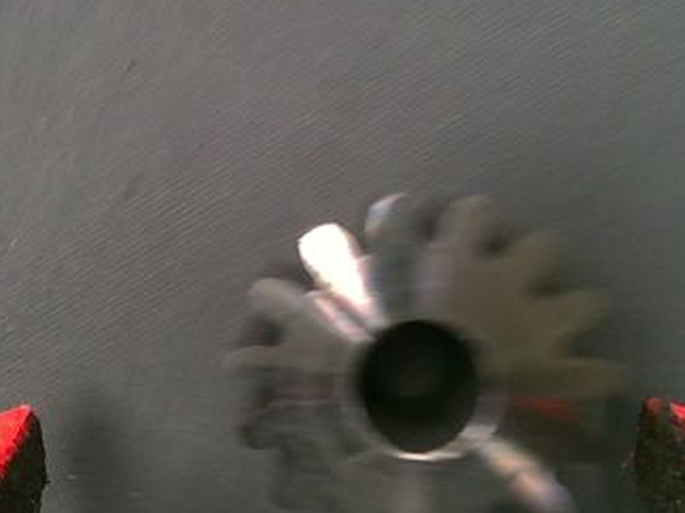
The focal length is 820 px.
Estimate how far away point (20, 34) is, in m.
0.11
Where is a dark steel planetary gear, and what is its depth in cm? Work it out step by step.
Pixel: (397, 376)
Opposite edges: (280, 470), (567, 292)
Size in pixels = √((567 - 280)² + (470 - 292)²) = 338 px
True size ≈ 3.9 cm
Distance from the camera = focal length · true size / size in pixels = 820 · 3.9 / 338 = 9.5 cm
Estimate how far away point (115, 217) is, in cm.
11.3
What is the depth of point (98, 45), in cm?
11.2
